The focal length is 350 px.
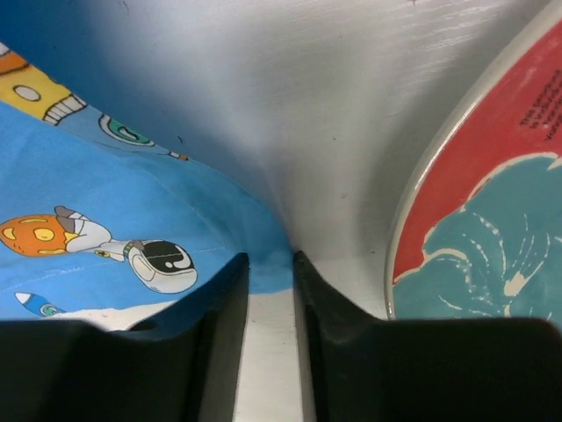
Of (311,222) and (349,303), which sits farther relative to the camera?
(311,222)

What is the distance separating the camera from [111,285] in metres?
0.177

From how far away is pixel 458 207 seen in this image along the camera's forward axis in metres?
0.102

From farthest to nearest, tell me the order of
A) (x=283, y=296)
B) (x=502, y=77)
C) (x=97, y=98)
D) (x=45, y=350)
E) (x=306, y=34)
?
(x=283, y=296) → (x=97, y=98) → (x=306, y=34) → (x=502, y=77) → (x=45, y=350)

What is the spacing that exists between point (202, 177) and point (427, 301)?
0.091m

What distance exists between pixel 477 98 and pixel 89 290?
0.631 ft

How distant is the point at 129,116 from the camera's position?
0.122m

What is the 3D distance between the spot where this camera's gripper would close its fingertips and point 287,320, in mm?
42

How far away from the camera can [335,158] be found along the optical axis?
0.120m

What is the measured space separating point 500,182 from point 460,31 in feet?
0.142

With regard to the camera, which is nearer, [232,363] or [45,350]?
[45,350]

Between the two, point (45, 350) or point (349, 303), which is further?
point (349, 303)

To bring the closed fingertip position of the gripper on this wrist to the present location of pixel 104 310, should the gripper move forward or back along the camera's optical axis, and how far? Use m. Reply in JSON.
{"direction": "forward", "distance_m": 0.048}

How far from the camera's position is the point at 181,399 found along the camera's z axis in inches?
2.39

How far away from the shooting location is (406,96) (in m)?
0.105

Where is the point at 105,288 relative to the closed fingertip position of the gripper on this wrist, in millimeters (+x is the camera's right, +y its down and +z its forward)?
(-87, 20, 30)

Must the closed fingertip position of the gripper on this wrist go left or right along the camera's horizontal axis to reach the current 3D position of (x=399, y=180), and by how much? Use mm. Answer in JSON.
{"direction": "right", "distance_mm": 46}

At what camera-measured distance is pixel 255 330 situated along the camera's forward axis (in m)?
0.182

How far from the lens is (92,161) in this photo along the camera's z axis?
4.80 inches

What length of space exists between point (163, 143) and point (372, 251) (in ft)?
0.296

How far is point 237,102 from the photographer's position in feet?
0.376

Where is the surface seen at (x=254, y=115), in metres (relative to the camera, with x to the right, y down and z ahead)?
(-0.010, -0.033, 0.116)

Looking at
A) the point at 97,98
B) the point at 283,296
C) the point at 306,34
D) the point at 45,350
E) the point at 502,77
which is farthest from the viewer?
the point at 283,296

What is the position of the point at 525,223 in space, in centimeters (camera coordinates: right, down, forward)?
(7.6, 0.3, 10.8)

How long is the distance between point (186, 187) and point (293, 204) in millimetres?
41

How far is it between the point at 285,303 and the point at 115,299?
0.303 feet

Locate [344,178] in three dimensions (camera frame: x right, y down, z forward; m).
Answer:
(0.022, -0.013, 0.124)
